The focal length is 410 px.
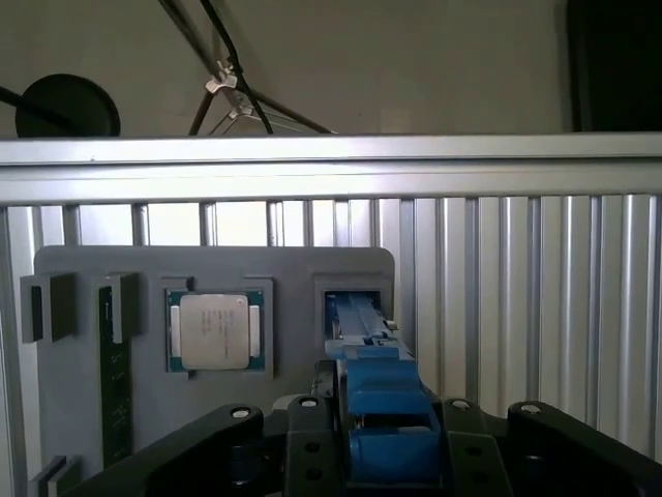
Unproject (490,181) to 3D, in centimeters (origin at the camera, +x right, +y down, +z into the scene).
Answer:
(10.1, -4.6, 25.7)

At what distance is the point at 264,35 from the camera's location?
1021 millimetres

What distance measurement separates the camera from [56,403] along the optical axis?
235mm

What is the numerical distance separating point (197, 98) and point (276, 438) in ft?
3.488

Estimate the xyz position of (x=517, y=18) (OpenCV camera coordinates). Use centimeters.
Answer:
(49.1, -61.9, 106.3)

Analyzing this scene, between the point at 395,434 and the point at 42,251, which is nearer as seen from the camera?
the point at 395,434

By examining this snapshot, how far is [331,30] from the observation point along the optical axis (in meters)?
1.030

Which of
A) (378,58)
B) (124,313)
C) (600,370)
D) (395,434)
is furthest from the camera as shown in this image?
(378,58)

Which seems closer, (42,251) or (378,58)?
(42,251)

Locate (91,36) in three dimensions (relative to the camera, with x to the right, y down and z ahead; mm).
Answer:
(-592, -539, 1003)

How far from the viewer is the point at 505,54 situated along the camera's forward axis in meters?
1.062

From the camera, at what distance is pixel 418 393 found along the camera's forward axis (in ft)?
0.344

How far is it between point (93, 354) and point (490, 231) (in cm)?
24.0

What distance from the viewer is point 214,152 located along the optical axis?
0.243 metres

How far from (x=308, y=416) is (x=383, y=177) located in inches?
6.90

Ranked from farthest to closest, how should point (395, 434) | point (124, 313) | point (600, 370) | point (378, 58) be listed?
point (378, 58) > point (600, 370) > point (124, 313) > point (395, 434)

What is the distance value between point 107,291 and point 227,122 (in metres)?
0.811

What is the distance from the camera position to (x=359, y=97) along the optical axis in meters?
1.039

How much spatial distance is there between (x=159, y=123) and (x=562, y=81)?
105.0cm

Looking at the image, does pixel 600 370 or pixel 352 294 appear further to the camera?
pixel 600 370

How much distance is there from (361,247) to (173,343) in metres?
0.120

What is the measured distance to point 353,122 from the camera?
1039mm

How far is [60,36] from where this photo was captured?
1.000 meters
